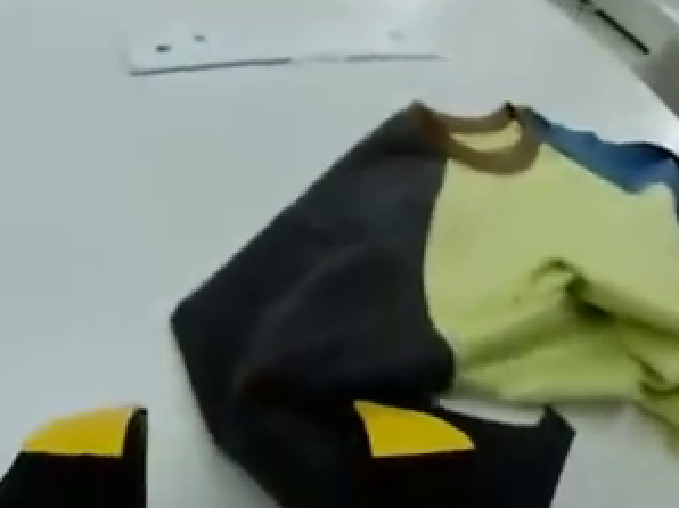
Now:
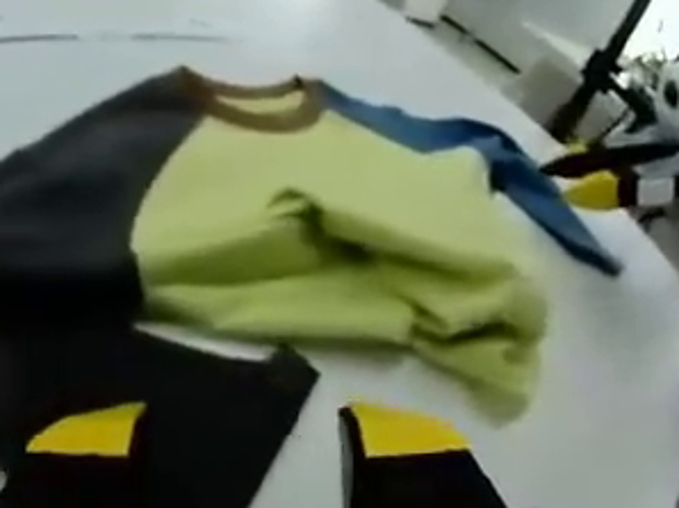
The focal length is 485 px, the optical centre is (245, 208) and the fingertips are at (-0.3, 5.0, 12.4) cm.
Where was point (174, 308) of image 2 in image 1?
[472, 384]
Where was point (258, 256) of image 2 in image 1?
[532, 327]
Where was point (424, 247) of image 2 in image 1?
[657, 312]
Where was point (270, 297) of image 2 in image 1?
[540, 364]
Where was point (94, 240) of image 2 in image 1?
[400, 320]
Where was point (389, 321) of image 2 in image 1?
[624, 381]
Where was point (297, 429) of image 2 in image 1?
[559, 483]
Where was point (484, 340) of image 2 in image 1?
out of view
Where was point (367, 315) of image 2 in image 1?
[609, 376]
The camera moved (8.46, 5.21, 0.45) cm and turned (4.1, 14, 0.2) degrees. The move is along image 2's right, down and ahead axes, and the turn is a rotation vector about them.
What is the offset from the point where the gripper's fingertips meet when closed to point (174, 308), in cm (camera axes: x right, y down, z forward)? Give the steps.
Match in image 1: (472, 384)
Lens distortion: too large to triangulate
Depth: about 20.0 cm
Right of the camera = (x - centre x) * depth / focal length = (174 - 245) * 20.0 / 485 = -2.9 cm
Down from the camera = (y - centre y) * depth / focal length = (308 - 208) * 20.0 / 485 = 4.1 cm
From the fingertips = (right, down, depth) - fingertips = (-2.9, 4.1, 20.0) - (-0.3, 5.0, 12.4) = (-2.6, -0.9, 7.6) cm
Would the fingertips close on that exact spot? no
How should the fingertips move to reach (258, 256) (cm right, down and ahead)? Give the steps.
Match in image 1: (532, 327)
Lens distortion: too large to triangulate
Depth: about 22.2 cm
Right of the camera = (x - centre x) * depth / focal length = (258 - 245) * 22.2 / 485 = 0.6 cm
Down from the camera = (y - centre y) * depth / focal length = (256 - 208) * 22.2 / 485 = 2.2 cm
From the fingertips = (right, down, depth) - fingertips = (0.6, 2.2, 22.2) - (-0.3, 5.0, 12.4) = (0.9, -2.8, 9.8) cm
Would the fingertips close on that exact spot? no
